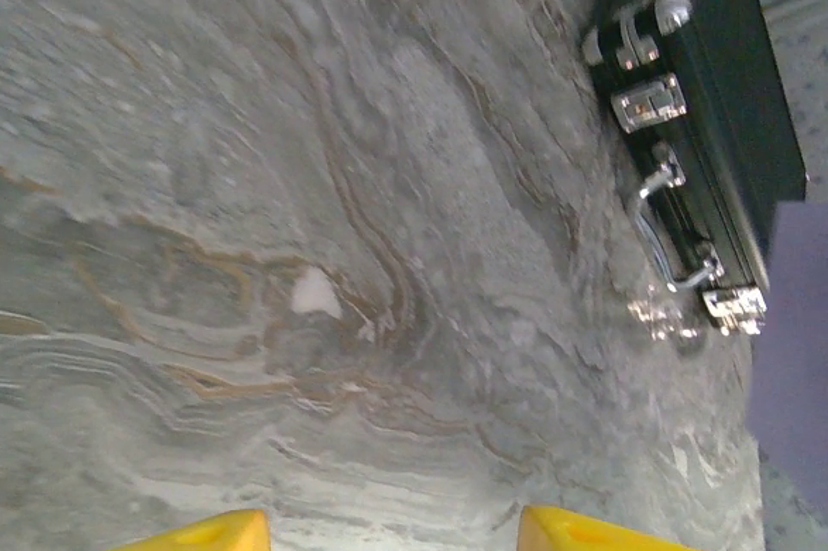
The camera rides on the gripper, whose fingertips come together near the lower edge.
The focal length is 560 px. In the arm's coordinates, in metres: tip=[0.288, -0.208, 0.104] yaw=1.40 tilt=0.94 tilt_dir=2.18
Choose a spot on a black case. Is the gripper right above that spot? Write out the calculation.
Black case: at (682, 65)
Going straight down, the gripper lands at: (168, 488)
Offset right in the image ≈ 0.273 m
Offset up in the image ≈ 0.232 m
Image right, in the arm's axes = (cos(yaw), sin(yaw)) = (cos(1.40), sin(1.40)) = (0.170, 0.985)
Image up, in the arm's axes = (-sin(yaw), cos(yaw)) = (-0.985, 0.170)
Move = offset right * image right + offset up * image up = 0.273 * (0.170, 0.985) + 0.232 * (-0.985, 0.170) = (-0.182, 0.308) m
Goal = tip + move = (0.288, -0.208) + (-0.182, 0.308) = (0.106, 0.100) m
Length of the move = sqrt((-0.182)^2 + 0.308^2) = 0.358 m
Lined up (within 0.02 m)? 0.358 >= 0.02, so no
